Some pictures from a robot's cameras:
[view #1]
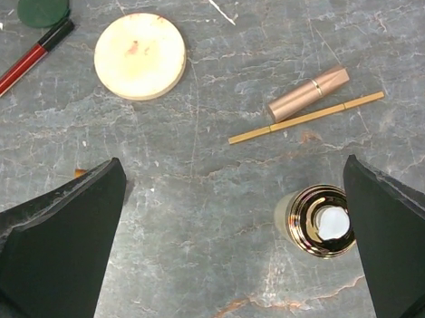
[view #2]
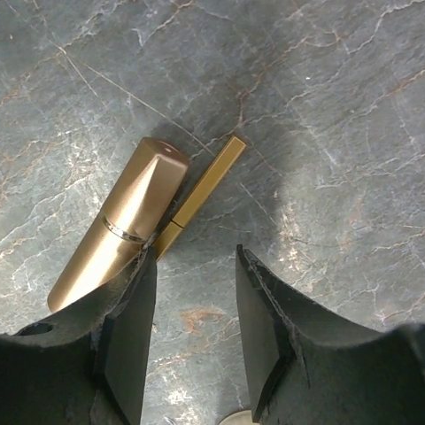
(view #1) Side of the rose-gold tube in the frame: right.
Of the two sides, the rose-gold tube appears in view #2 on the left.
